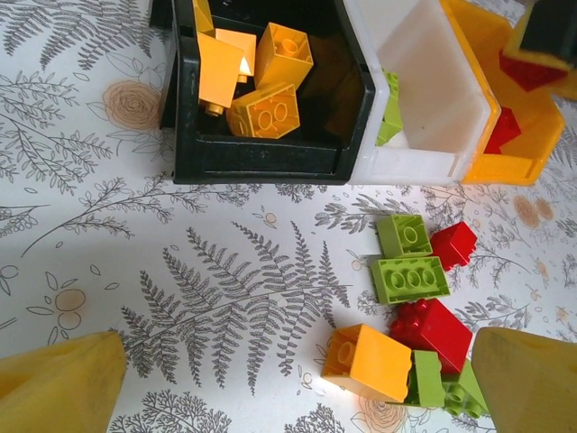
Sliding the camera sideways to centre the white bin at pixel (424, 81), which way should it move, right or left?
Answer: right
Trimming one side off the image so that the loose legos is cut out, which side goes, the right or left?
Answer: right
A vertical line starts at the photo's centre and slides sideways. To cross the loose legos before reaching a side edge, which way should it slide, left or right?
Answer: right
